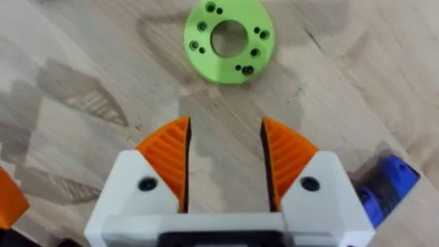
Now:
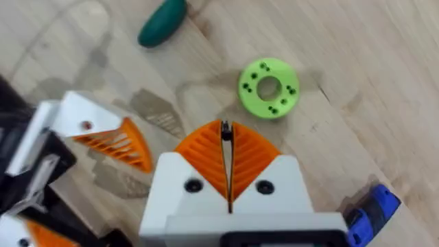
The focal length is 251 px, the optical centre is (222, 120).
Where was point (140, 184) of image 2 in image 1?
[81, 187]
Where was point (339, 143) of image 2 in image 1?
[337, 107]
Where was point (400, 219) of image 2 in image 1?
[416, 191]
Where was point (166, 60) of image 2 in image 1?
[72, 12]
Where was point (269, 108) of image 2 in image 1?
[237, 67]
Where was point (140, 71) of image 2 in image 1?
[38, 34]
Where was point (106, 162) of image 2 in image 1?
[31, 165]
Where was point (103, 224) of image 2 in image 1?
[48, 236]
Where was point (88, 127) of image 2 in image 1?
out of view
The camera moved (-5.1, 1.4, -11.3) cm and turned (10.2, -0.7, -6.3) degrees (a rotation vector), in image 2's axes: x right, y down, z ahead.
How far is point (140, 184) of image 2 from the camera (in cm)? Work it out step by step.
In image 1: (81, 187)
Lens distortion: small
With the camera's turn undone = (81, 187) rotated by (-10.2, 0.7, 6.3) degrees = (67, 220)
Parallax in x = 67 - 140 = -73 px
Pixels from centre = 67 - 222 = -155 px
Depth = (focal length * move right - pixels from centre * move ahead) / parallax = (251 * (-5.1) - (-155) * (-11.3)) / (-73) = (-1280.1 - 1751.5) / (-73) = -3031.6 / (-73) = 41.5 cm
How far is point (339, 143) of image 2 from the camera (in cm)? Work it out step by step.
In image 1: (337, 107)
Lens distortion: small
With the camera's turn undone = (337, 107) rotated by (-10.2, 0.7, 6.3) degrees = (340, 165)
Parallax in y = 165 - 143 = 22 px
Pixels from centre = 165 - 120 = 45 px
Depth = (focal length * move down - pixels from centre * move ahead) / parallax = (251 * 1.4 - 45 * (-11.3)) / 22 = (351.4 - (-508.5)) / 22 = 859.9 / 22 = 39.1 cm
